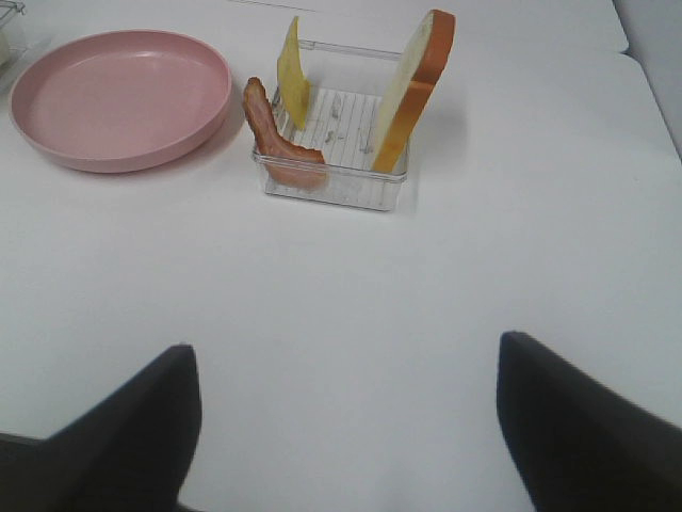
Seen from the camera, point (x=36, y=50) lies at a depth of 60 centimetres.
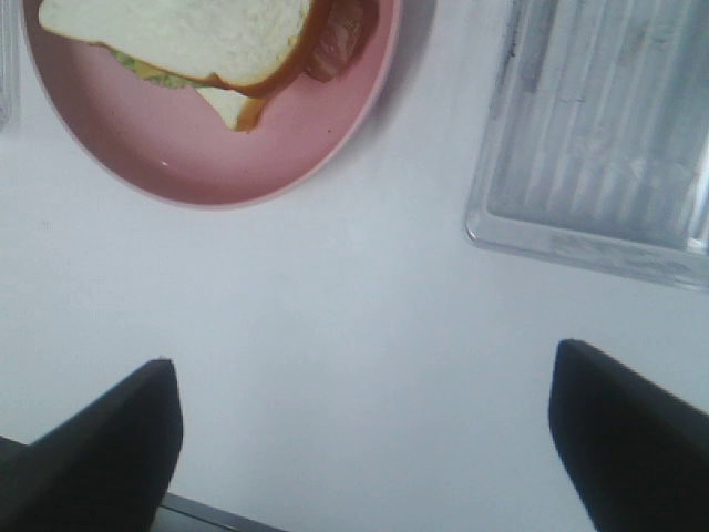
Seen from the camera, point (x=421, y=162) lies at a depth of 29 centimetres.
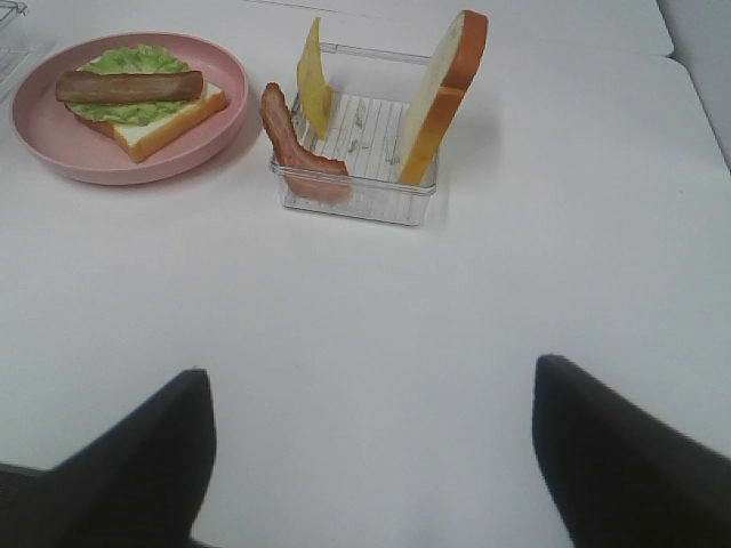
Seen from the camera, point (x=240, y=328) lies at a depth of 40 centimetres.
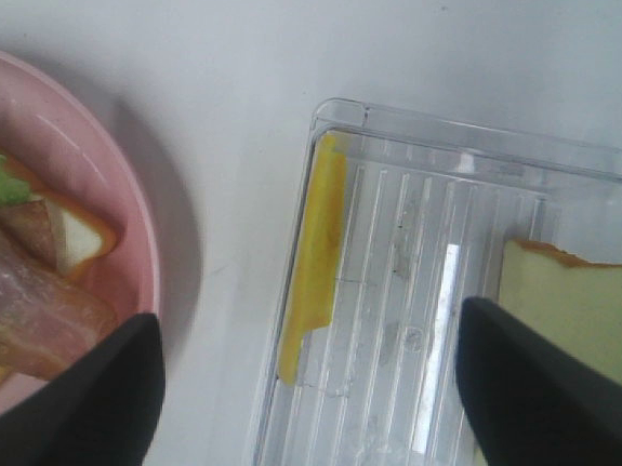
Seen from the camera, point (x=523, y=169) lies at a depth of 26 centimetres.
